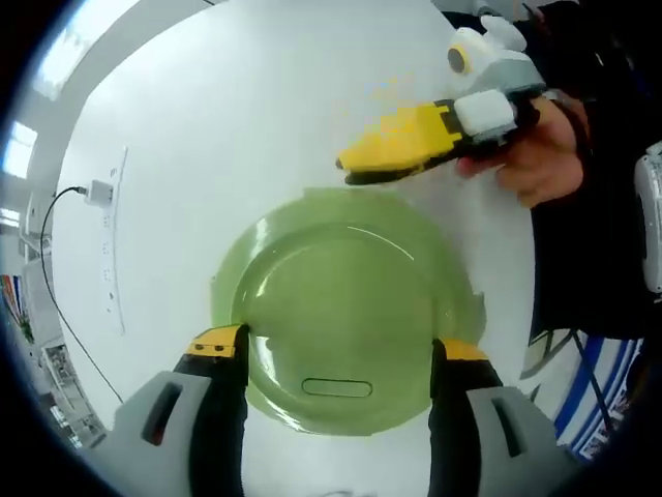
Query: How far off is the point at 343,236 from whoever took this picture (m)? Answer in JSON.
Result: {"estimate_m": 0.121}
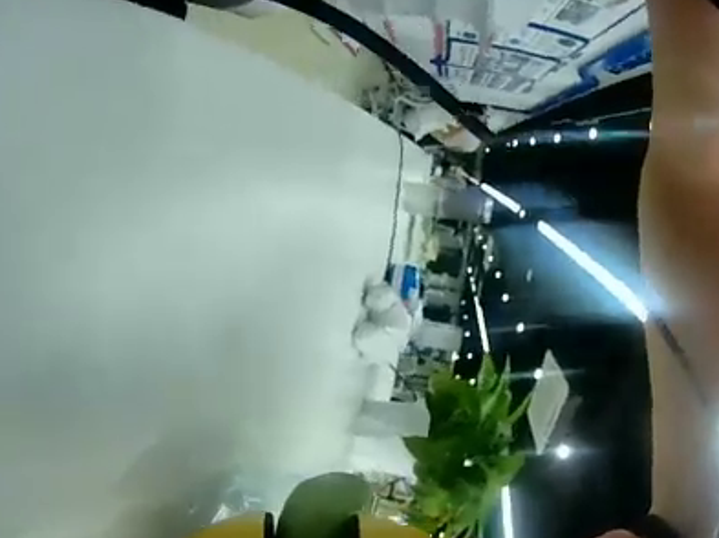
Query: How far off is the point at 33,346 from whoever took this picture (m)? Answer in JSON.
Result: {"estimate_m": 0.060}
